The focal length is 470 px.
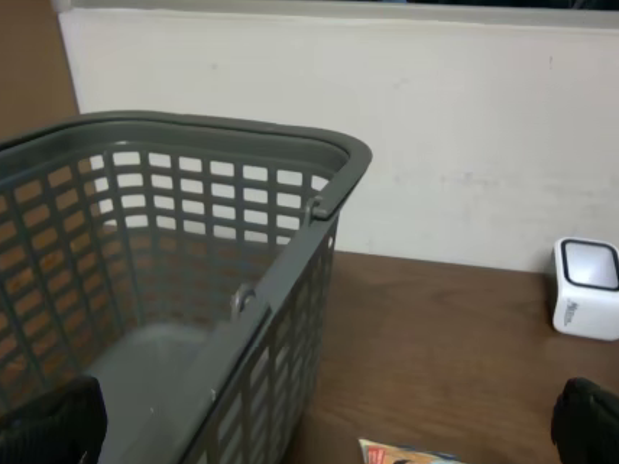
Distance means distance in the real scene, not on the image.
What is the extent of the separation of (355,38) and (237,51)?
0.566ft

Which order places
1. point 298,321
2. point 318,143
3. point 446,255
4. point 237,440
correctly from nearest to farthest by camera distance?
point 237,440
point 298,321
point 318,143
point 446,255

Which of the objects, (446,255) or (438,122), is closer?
(438,122)

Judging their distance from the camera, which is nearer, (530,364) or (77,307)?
(77,307)

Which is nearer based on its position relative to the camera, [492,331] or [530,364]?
[530,364]

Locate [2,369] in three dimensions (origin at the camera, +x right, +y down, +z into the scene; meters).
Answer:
(-0.258, 0.116, 0.399)

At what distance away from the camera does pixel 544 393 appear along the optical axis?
0.518 meters

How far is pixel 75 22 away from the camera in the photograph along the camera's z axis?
0.724 m

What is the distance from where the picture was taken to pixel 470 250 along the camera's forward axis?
2.462 feet

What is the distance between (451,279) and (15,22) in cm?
71.6

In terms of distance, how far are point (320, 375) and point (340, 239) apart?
29.5 cm

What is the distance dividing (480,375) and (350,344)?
161mm

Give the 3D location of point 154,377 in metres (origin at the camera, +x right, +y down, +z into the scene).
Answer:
(-0.169, 0.159, 0.515)

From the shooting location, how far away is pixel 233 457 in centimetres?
25.0

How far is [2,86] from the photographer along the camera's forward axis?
2.056 feet

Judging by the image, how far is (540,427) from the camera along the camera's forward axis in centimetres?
47.9

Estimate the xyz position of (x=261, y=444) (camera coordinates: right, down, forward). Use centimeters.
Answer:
(-3.1, 13.9, 30.6)

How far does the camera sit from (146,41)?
0.712 metres

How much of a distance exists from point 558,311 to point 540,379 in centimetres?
10.3

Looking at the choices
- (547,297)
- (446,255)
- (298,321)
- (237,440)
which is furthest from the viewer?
(446,255)

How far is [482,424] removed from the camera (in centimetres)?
48.4

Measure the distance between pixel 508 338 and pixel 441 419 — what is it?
0.173m

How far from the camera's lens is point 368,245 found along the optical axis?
0.790 meters
